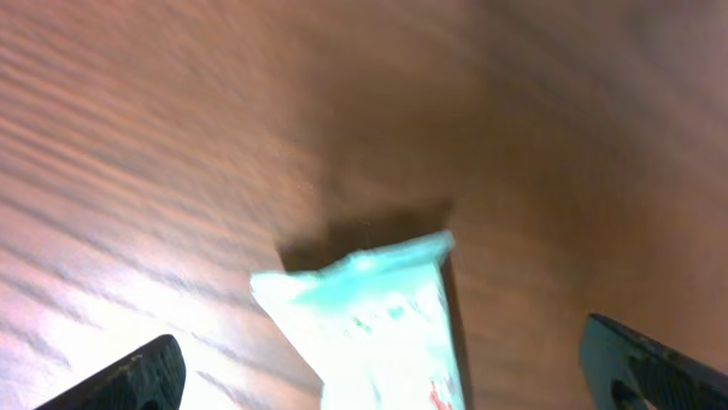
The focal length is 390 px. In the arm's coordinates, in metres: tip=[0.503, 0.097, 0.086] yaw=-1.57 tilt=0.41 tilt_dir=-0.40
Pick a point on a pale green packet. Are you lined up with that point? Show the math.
Pale green packet: at (360, 314)
Going straight down, the gripper lands at: (339, 286)
Gap right in the image ≈ 0.009 m
Gap up in the image ≈ -0.012 m
Image right, in the arm's axes = (cos(yaw), sin(yaw)) = (cos(-1.57), sin(-1.57)) = (0.001, -1.000)
Image up, in the arm's axes = (-sin(yaw), cos(yaw)) = (1.000, 0.001)
Move = gap right · image right + gap up · image up = 0.009 · (0.001, -1.000) + (-0.012) · (1.000, 0.001) = (-0.012, -0.009) m
Goal = tip + move = (0.503, 0.097) + (-0.012, -0.009) = (0.491, 0.088) m
Length of the move = √((-0.012)² + (-0.009)²) = 0.015 m
Lined up (within 0.02 m)? 0.015 < 0.02, so yes
